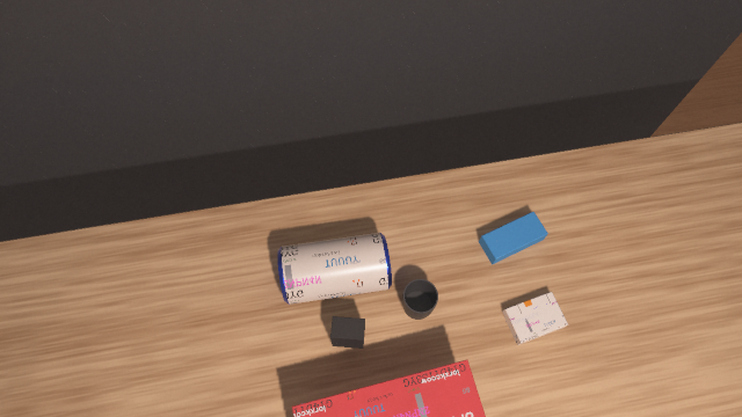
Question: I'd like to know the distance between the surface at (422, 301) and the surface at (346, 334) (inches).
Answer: 4.4

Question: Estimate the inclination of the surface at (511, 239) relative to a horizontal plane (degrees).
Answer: 0

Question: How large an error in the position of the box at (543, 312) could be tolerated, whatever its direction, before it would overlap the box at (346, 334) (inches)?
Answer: 6.3

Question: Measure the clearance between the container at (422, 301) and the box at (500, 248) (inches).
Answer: 3.3

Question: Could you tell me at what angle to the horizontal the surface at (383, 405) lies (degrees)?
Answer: 0

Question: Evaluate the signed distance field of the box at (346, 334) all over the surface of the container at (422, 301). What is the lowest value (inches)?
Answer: 1.9

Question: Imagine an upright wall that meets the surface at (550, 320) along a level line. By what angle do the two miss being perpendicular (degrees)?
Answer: 0

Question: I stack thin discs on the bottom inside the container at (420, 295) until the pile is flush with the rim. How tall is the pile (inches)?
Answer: 1.5

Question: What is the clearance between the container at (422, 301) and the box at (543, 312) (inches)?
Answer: 3.1

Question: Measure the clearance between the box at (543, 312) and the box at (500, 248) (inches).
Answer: 2.2

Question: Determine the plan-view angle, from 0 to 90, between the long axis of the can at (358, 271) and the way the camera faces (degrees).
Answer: 79

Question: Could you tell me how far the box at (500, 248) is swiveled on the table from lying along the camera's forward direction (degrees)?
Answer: 62

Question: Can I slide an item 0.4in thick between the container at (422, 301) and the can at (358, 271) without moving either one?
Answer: yes

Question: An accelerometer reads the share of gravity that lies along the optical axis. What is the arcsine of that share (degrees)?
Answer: 67

